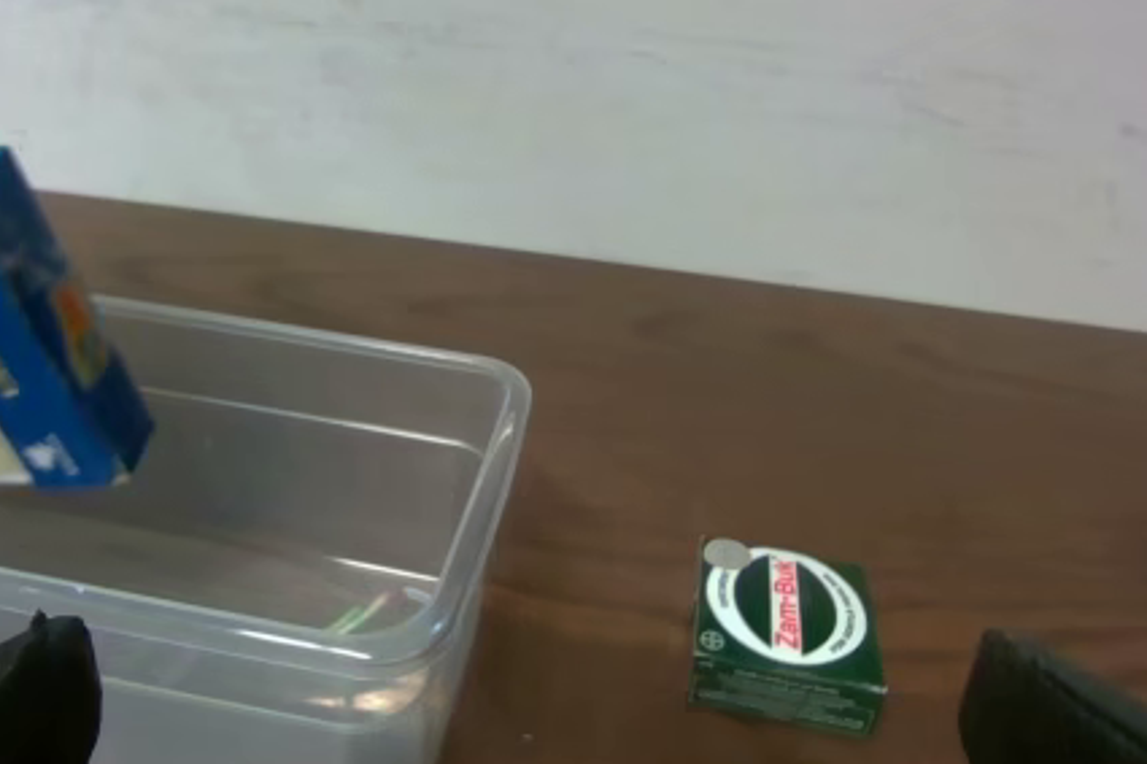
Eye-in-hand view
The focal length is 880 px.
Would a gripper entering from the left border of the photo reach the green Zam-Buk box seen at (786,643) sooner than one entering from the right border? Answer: No.
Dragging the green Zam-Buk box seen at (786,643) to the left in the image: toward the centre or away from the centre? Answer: Toward the centre.
